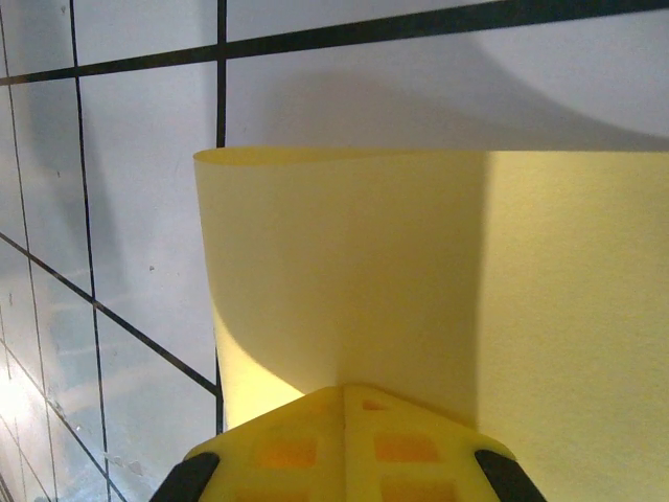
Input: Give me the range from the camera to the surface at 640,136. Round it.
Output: The surface at 640,136 sits about 5 cm away.
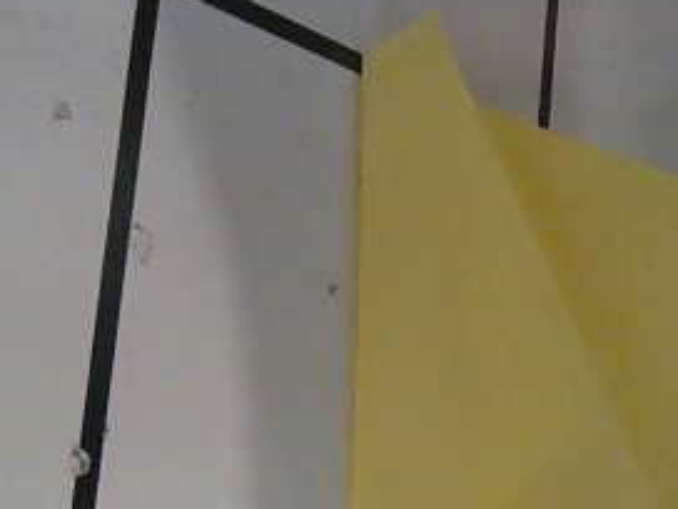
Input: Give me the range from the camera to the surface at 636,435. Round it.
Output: The surface at 636,435 sits about 17 cm away.
